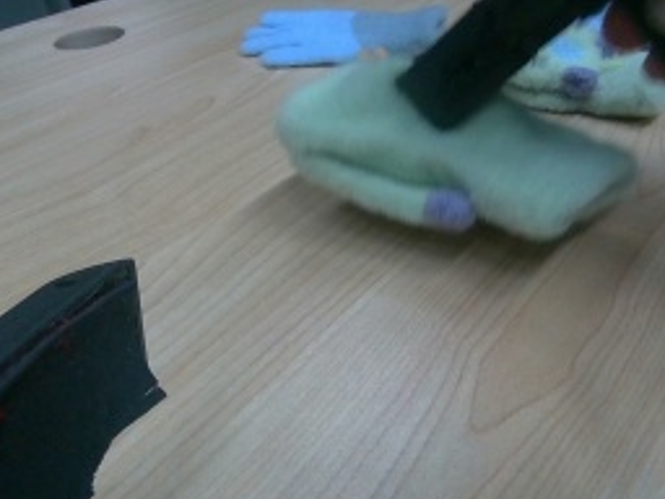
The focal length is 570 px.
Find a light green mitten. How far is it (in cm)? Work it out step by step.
Position in the image: (510, 170)
Opposite edges: (291, 98), (591, 215)
Apparent size = √((591 − 291)² + (215 − 98)²) = 322 px
True size ≈ 10.8 cm
Distance from the camera = focal length × true size / apparent size = 570 × 10.8 / 322 = 19.1 cm
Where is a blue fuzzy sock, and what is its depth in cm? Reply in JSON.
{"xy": [300, 37], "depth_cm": 35.4}
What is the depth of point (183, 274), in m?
0.197
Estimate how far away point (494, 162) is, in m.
0.176
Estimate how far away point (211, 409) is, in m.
0.153
